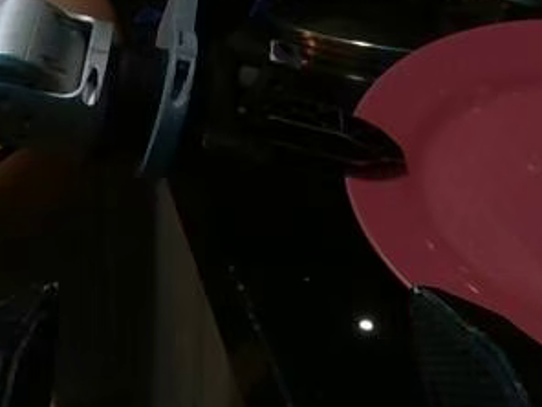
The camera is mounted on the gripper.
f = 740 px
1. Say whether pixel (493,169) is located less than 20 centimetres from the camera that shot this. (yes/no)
no
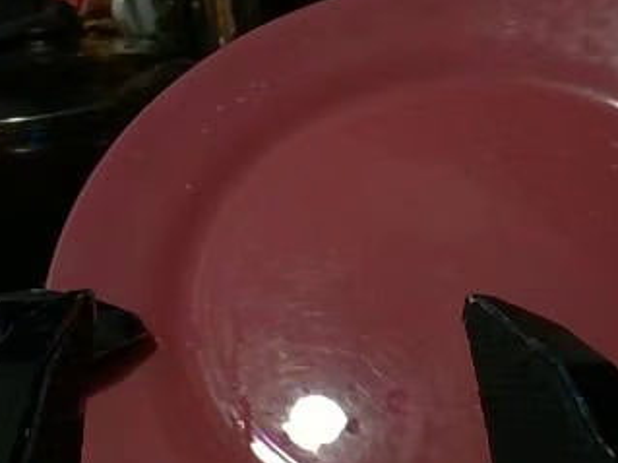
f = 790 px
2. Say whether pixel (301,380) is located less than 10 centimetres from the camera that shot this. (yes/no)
no
